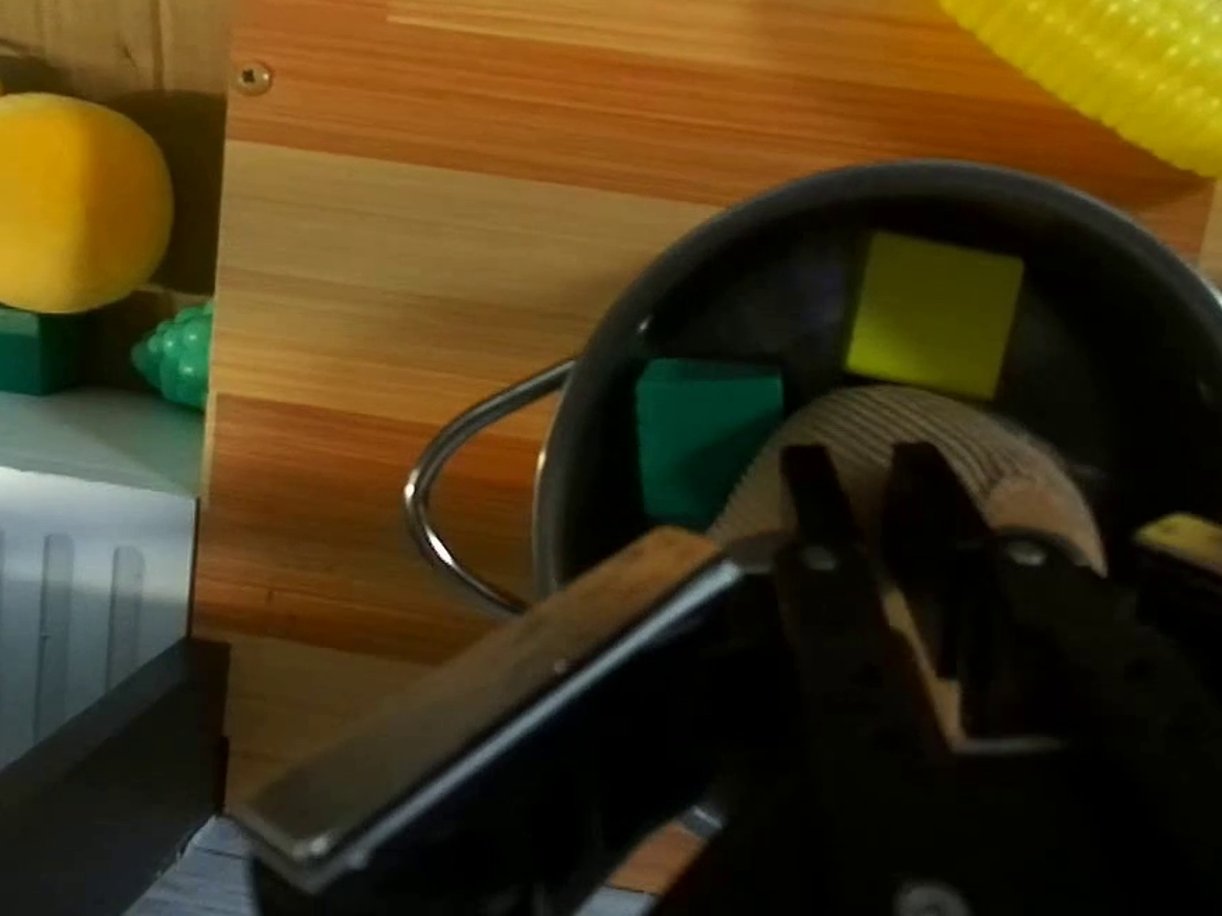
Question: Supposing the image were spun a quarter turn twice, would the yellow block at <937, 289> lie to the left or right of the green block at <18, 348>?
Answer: left

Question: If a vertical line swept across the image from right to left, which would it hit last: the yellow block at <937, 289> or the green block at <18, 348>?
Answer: the green block

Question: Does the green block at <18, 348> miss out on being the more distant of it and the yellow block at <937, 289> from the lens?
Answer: no

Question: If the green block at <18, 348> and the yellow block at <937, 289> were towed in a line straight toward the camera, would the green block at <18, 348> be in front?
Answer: no

